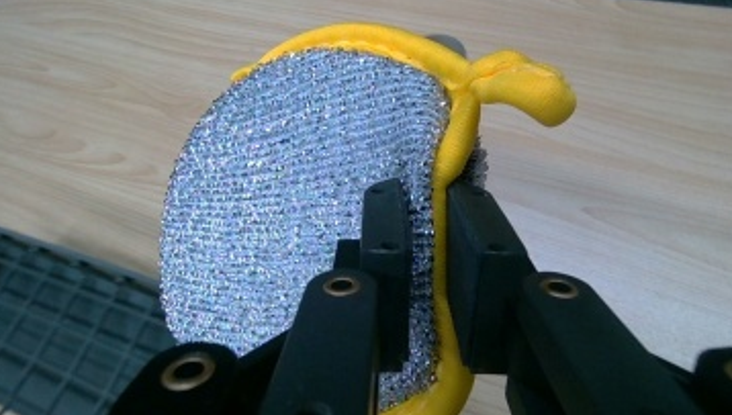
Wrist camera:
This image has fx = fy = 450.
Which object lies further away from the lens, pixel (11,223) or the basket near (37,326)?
Pixel (11,223)
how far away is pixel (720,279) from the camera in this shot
213 millimeters
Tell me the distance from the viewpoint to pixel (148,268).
310 millimeters
